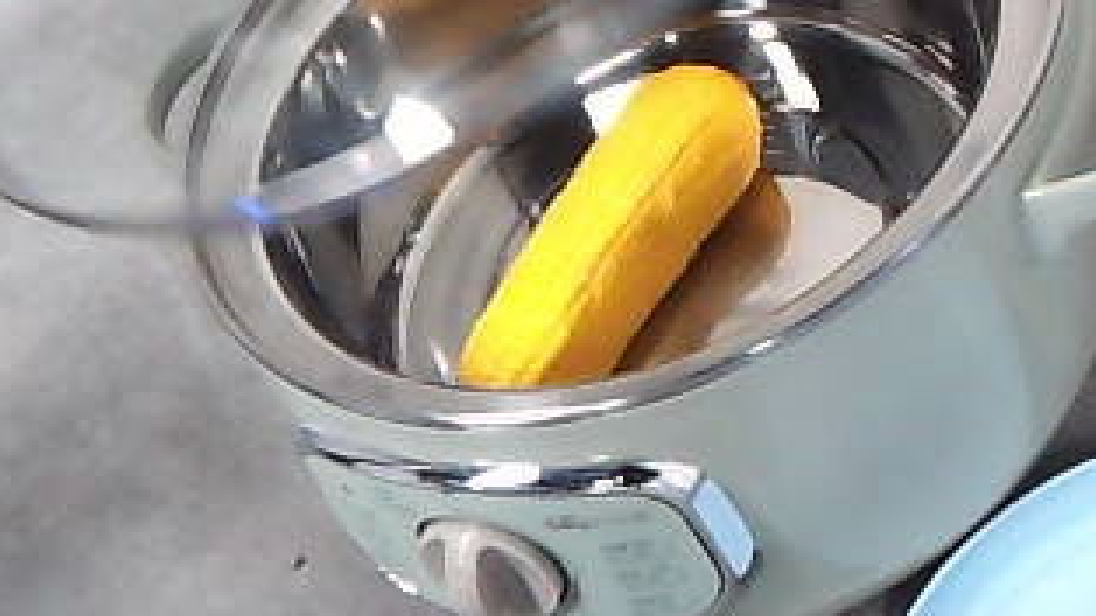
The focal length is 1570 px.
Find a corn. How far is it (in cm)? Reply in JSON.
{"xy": [663, 173], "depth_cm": 44.6}
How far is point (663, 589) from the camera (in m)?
0.390
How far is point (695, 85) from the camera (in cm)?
45.7
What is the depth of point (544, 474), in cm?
36.6
